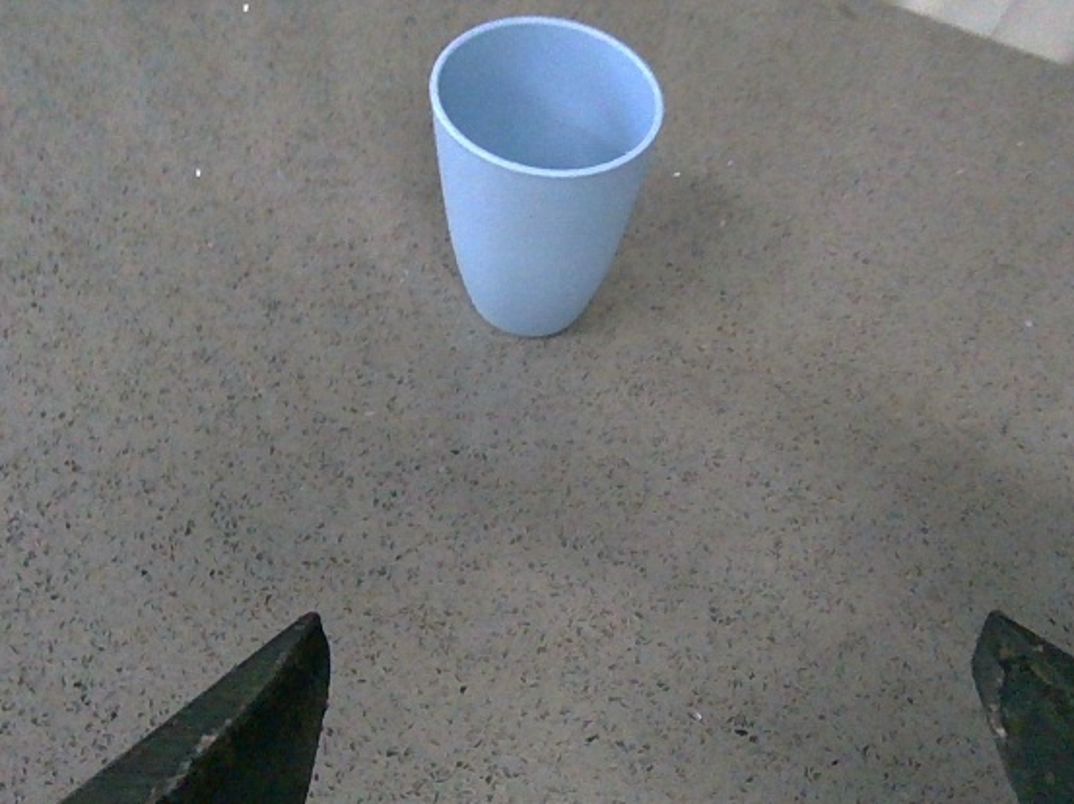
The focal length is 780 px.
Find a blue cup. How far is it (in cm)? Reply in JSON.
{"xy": [548, 107], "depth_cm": 29.3}
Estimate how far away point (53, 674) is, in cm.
24.8
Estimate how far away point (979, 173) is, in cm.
42.6
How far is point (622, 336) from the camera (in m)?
0.339
